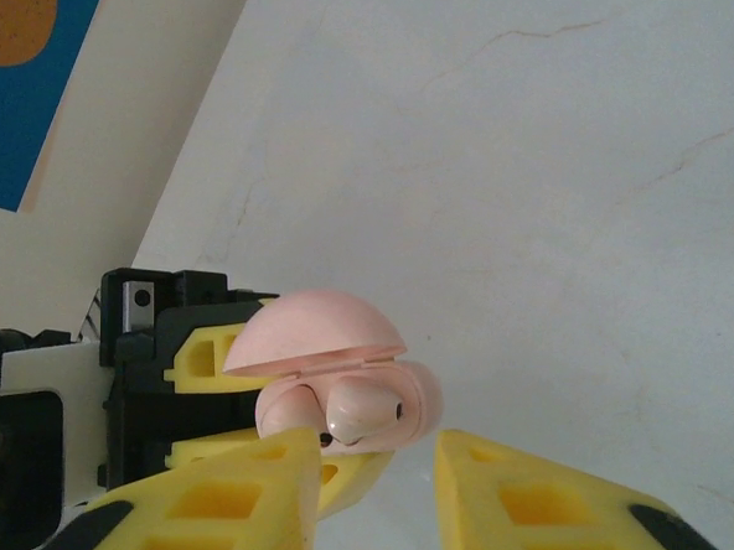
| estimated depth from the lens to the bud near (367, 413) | 102mm |
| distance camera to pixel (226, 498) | 72mm |
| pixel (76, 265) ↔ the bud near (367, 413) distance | 686mm |
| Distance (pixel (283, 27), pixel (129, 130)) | 262mm |
